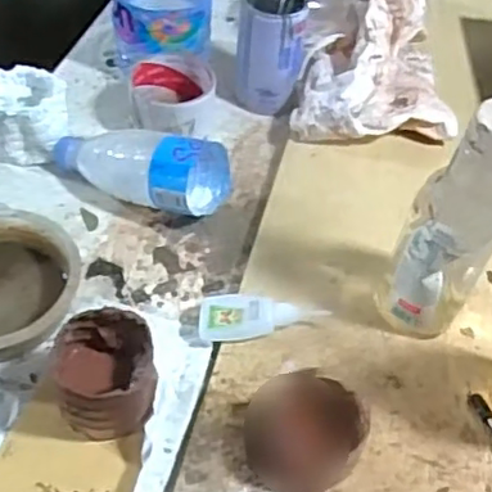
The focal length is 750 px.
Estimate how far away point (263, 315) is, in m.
0.556
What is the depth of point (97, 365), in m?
0.475
